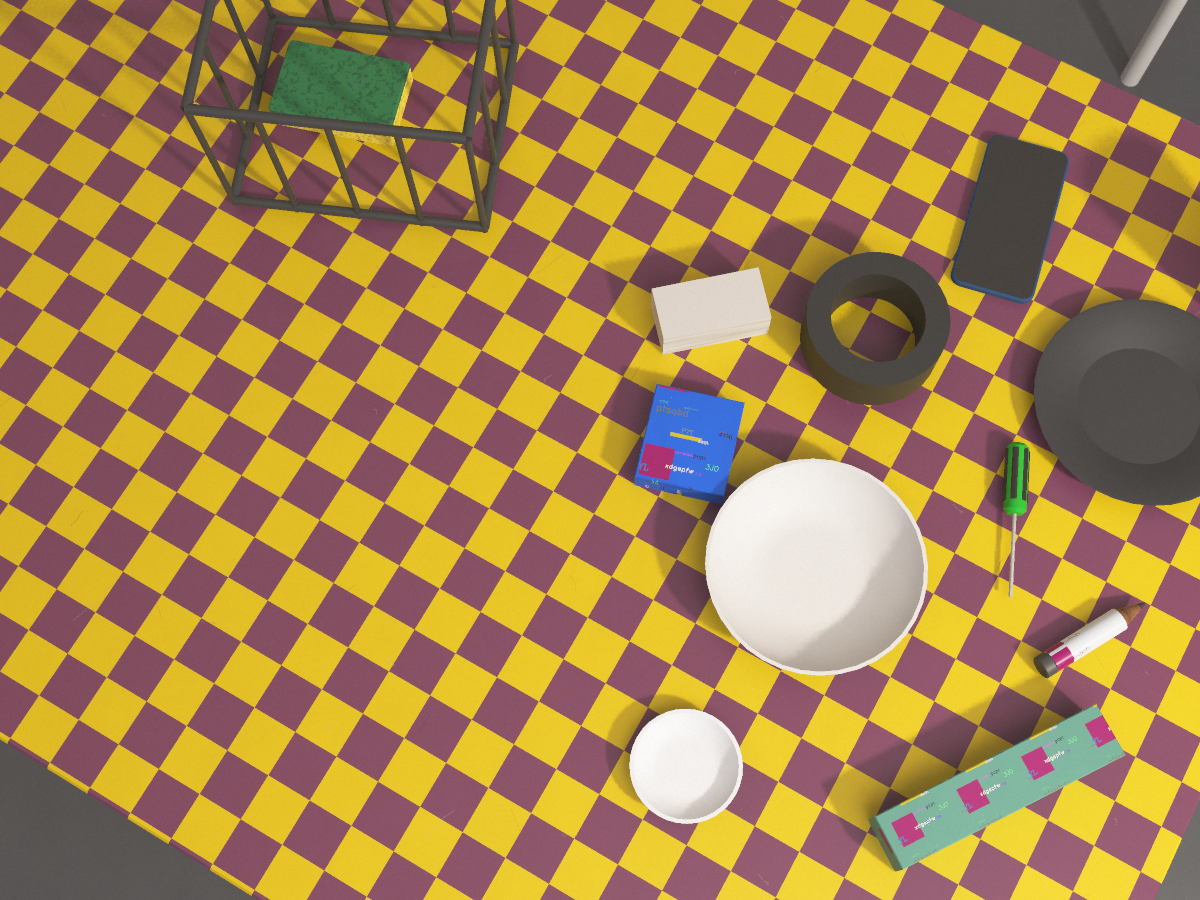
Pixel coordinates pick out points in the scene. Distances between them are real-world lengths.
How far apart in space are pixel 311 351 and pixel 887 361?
47.4cm

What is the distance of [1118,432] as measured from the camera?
1265mm

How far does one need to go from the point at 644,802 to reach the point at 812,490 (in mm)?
279

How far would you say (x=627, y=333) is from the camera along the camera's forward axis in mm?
1302

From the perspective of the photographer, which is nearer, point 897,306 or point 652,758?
point 652,758

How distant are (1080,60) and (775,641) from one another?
1495 mm

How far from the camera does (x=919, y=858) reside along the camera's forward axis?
3.729 ft

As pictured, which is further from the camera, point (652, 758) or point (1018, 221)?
point (1018, 221)

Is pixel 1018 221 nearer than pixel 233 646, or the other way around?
pixel 233 646

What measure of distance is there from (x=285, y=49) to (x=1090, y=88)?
71.2 cm

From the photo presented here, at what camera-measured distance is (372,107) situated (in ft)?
4.393

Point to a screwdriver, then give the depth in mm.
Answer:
[1015, 491], 1236 mm

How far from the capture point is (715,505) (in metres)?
1.256

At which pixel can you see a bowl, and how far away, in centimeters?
(686, 766), 119.0 centimeters

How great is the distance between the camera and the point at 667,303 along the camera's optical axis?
4.167 ft

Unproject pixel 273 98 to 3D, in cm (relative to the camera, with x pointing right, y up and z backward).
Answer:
(-28.2, 30.3, -134.3)

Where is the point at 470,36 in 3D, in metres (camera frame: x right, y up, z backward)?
(-0.115, 0.366, -1.378)

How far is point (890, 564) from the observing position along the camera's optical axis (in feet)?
4.024

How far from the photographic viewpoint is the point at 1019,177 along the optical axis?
1.330m
